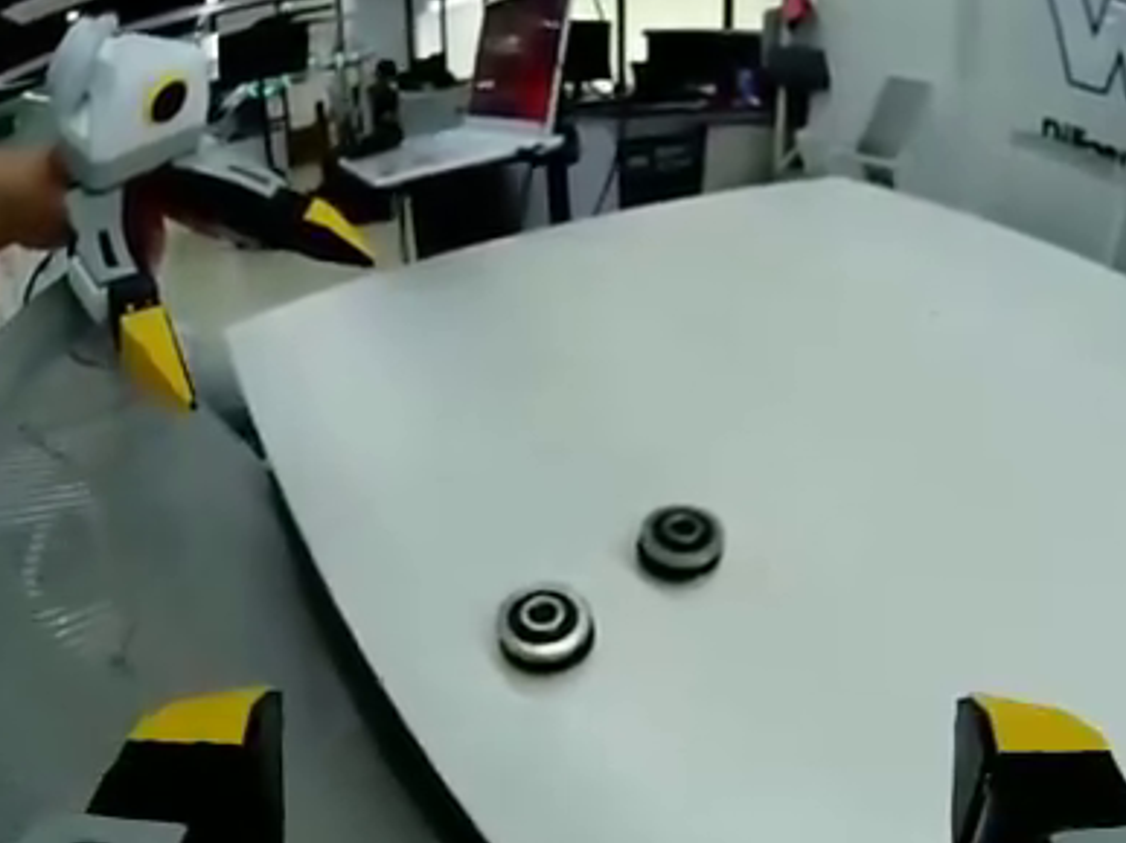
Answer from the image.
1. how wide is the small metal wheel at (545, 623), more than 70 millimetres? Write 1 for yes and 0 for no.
0
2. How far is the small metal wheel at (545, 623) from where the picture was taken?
Somewhere near 9.9 inches.
